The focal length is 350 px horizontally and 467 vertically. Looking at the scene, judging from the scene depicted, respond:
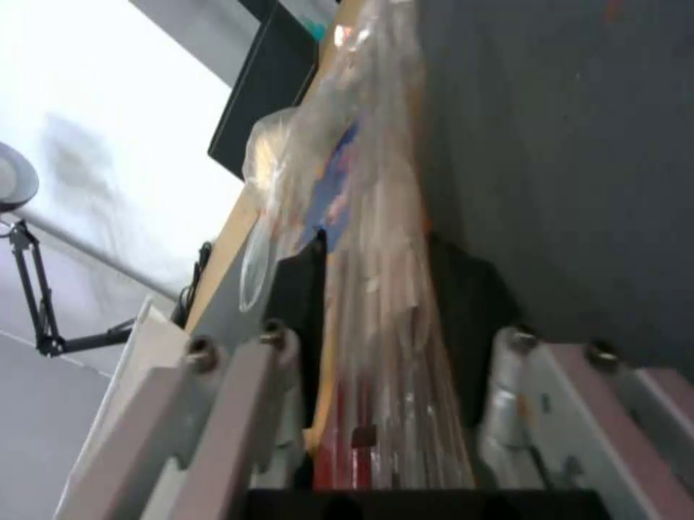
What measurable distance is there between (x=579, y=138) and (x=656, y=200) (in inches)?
1.25

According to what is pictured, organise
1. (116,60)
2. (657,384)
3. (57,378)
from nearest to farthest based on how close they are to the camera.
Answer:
(657,384), (116,60), (57,378)

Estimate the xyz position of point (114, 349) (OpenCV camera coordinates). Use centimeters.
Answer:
(-73.6, 21.0, 110.1)

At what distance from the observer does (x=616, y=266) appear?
95mm

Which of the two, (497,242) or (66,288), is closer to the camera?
(497,242)

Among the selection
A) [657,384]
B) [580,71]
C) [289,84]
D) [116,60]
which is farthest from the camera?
[116,60]

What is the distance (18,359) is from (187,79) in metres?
0.896

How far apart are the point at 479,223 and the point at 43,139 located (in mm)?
983

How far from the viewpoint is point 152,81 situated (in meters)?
0.693

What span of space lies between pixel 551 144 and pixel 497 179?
2.2 centimetres

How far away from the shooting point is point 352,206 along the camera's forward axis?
0.151 metres

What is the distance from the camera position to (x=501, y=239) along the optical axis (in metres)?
0.130

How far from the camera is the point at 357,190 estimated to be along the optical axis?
0.153 meters

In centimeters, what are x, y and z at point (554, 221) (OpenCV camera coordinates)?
(6.7, -1.0, 11.5)

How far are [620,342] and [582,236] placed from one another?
0.027m

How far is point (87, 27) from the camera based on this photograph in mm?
646

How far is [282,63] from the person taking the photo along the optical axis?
21.44 inches

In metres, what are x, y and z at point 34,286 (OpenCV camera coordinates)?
(-0.782, 0.048, 0.871)

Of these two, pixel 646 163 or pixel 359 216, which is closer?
pixel 646 163

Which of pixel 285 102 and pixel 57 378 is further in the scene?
pixel 57 378

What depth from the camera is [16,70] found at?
694 mm

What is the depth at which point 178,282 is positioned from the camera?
100.1 cm

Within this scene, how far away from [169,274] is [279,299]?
3.288 ft
